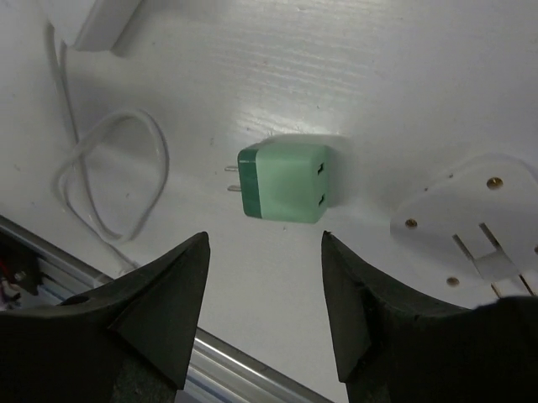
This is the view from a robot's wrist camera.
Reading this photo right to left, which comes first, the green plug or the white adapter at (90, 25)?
the green plug
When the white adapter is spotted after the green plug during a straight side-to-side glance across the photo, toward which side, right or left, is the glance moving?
left
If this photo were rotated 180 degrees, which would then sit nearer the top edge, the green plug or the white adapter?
the green plug
